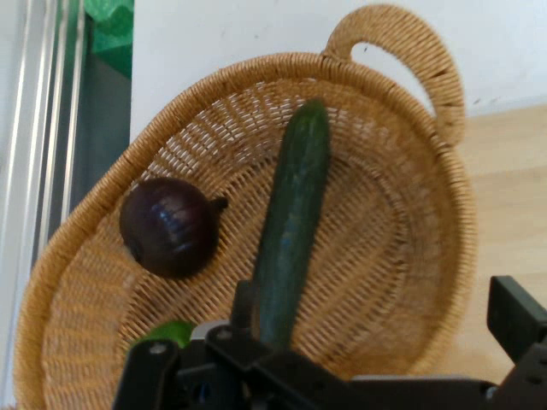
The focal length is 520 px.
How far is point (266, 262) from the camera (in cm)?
35.9
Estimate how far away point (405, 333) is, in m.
0.349
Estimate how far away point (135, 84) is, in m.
0.539
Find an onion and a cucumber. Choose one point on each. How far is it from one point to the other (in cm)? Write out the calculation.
Onion: pixel (169, 226), depth ≈ 37.1 cm
Cucumber: pixel (291, 223), depth ≈ 36.3 cm
Gap in the image plane ≈ 8.7 cm
Depth gap = 37.1 - 36.3 = 0.8 cm
Total distance = √(gap in the image plane² + depth gap²) = √(8.7² + 0.8²) = 8.7 cm
